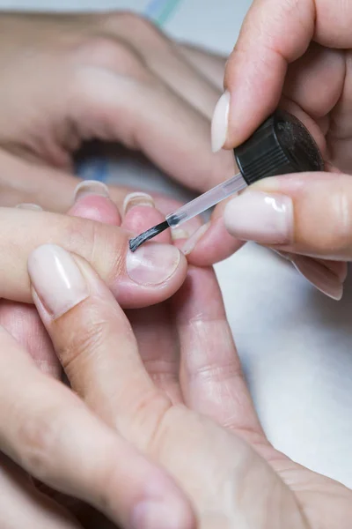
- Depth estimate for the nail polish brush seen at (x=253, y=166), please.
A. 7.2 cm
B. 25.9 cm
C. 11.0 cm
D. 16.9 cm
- D
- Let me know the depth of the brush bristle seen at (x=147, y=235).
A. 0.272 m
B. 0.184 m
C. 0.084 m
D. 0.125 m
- B
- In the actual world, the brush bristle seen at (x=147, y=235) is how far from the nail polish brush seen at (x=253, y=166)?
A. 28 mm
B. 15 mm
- A
